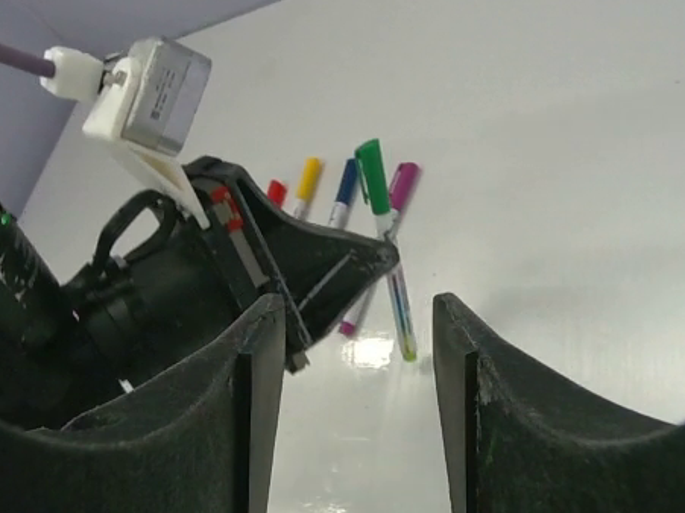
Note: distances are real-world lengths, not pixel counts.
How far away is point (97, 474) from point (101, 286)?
0.709 ft

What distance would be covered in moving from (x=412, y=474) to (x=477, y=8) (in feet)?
1.285

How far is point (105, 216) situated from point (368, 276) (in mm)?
448

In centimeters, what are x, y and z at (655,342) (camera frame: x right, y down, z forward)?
(16.8, 4.6, 31.3)

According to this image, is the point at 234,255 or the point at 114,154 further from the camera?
the point at 234,255

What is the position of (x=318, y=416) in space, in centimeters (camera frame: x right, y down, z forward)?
(-1.6, 10.7, 40.4)

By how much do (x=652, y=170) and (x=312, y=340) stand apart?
0.771ft

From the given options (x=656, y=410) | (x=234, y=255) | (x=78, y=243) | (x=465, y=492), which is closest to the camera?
(x=465, y=492)

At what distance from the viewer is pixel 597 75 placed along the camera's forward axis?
414 mm

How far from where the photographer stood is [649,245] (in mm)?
339

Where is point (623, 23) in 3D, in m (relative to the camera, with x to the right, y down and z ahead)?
(0.206, -0.171, 0.423)

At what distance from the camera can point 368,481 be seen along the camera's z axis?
36.3cm

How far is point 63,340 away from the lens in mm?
231

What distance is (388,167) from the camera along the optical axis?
0.481 m

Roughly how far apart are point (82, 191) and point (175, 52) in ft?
1.844

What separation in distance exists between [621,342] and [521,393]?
27.3 centimetres

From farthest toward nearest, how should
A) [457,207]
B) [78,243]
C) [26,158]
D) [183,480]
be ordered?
[26,158], [78,243], [457,207], [183,480]

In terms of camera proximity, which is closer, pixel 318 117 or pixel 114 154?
pixel 114 154

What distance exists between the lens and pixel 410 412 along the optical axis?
37.0cm

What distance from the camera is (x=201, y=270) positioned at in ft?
0.844

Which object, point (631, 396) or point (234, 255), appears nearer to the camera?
point (234, 255)

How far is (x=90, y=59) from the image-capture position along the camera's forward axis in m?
0.238

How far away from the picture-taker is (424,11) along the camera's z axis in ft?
1.812
